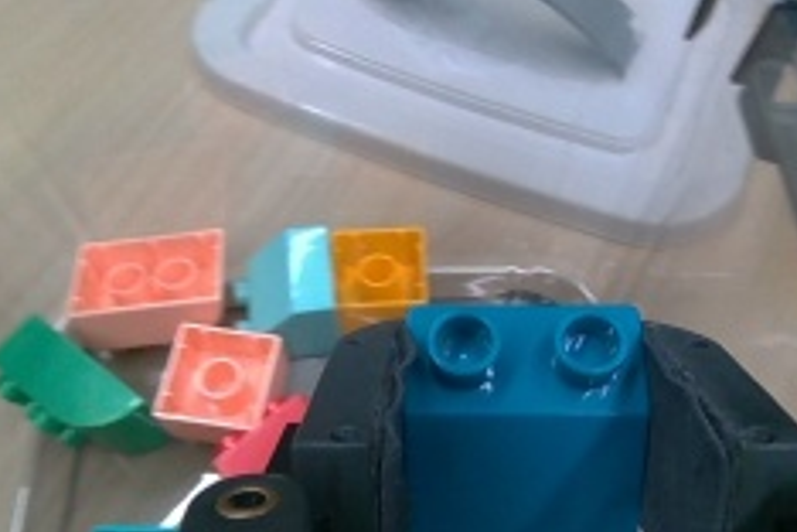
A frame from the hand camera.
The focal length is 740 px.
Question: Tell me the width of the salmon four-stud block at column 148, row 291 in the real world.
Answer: 2 inches

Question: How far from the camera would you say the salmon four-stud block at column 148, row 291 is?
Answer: 10 inches

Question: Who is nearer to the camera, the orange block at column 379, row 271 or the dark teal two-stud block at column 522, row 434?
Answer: the dark teal two-stud block

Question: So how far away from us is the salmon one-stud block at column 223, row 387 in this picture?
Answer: 9 inches

